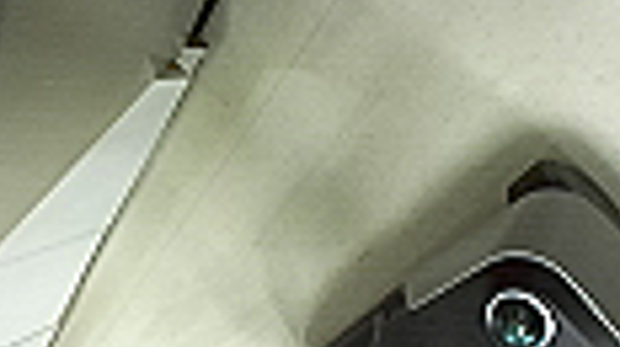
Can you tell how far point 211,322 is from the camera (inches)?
45.7 inches
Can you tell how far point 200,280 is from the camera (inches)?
45.1 inches
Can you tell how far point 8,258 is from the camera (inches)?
40.3 inches
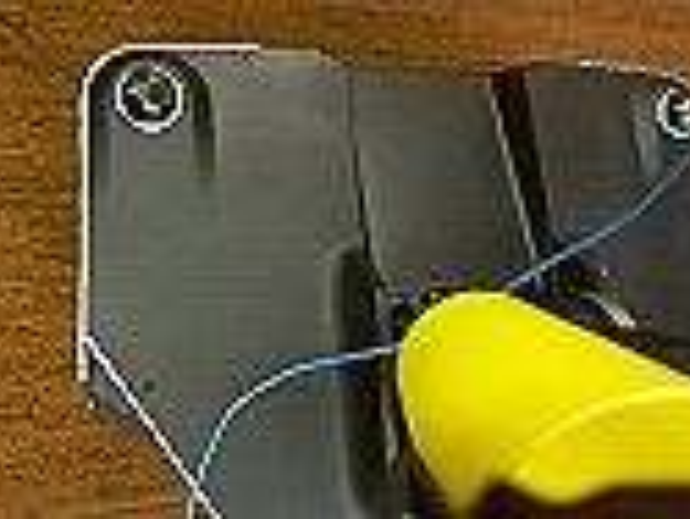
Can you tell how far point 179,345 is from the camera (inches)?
15.1 inches
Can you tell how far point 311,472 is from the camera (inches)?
15.0 inches
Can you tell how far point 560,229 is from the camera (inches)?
19.6 inches
